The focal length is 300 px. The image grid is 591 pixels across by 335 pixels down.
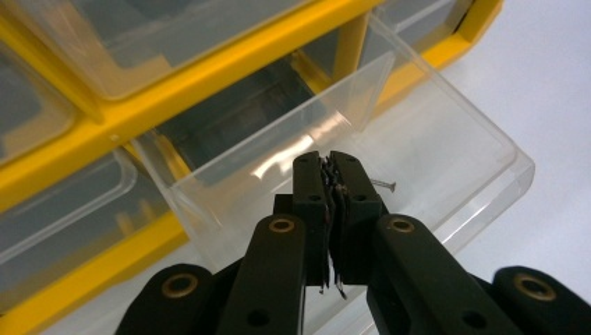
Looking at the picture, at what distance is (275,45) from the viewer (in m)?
0.118

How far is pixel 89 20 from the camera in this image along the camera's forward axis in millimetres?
80

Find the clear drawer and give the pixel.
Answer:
(488, 140)

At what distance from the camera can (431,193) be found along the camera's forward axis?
0.215m

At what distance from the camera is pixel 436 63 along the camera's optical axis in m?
0.231

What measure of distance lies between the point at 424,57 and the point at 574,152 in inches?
5.30

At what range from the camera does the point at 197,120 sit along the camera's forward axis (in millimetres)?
219

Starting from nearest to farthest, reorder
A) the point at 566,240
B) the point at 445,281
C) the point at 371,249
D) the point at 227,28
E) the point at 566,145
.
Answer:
1. the point at 445,281
2. the point at 371,249
3. the point at 227,28
4. the point at 566,240
5. the point at 566,145

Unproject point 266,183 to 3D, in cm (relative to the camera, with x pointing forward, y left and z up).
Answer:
(21.1, 2.0, -1.1)

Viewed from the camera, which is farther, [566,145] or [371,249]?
[566,145]

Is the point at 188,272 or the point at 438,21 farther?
the point at 438,21

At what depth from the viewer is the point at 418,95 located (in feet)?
0.812

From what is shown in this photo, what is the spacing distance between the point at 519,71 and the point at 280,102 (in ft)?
0.682

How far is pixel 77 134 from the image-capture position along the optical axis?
99 millimetres

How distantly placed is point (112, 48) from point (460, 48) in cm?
24.3

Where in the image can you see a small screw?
(385, 184)

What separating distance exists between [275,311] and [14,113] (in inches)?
3.70

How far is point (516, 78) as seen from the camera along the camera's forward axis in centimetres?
25.5

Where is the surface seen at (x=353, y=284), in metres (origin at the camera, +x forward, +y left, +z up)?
(0.084, -0.016, -0.032)
